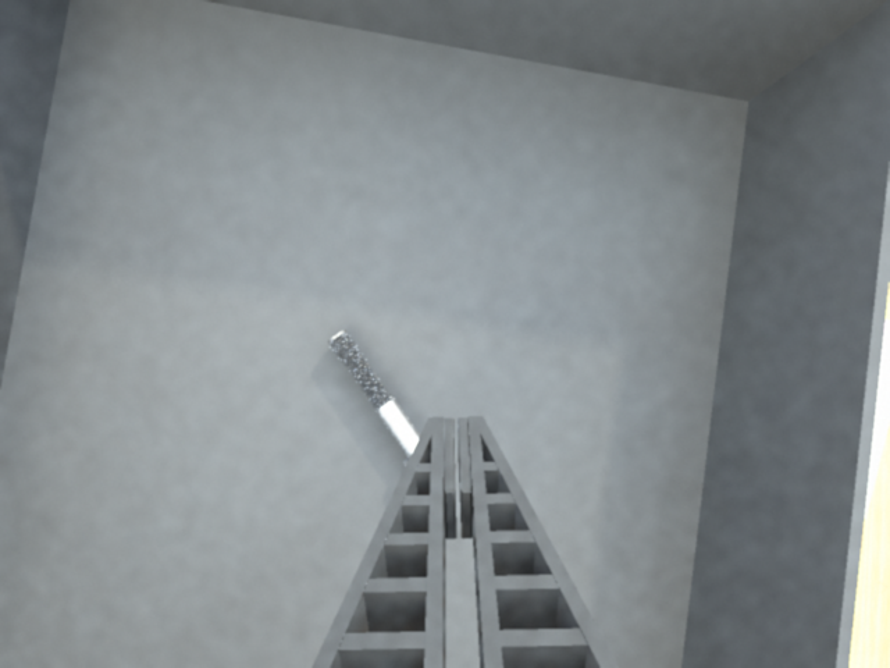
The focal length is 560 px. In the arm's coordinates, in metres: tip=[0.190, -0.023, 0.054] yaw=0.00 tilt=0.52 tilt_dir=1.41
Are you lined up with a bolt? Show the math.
Bolt: at (377, 394)
Where the gripper would land: (432, 404)
Error right in the image ≈ -0.019 m
Error up in the image ≈ 0.005 m
Image right, in the arm's axes = (cos(yaw), sin(yaw)) = (cos(0.00), sin(0.00)) = (1.000, 0.000)
Image up, in the arm's axes = (-sin(yaw), cos(yaw)) = (0.000, 1.000)
Move = error right × image right + error up × image up = -0.019 × (1.000, 0.000) + 0.005 × (0.000, 1.000) = (-0.019, 0.005) m
New position = tip + move = (0.190, -0.023) + (-0.019, 0.005) = (0.171, -0.018) m
Distance to move = √((-0.019)² + 0.005²) = 0.01965 m
Lined up (within 0.02 m)? 0.01965 < 0.02, so yes
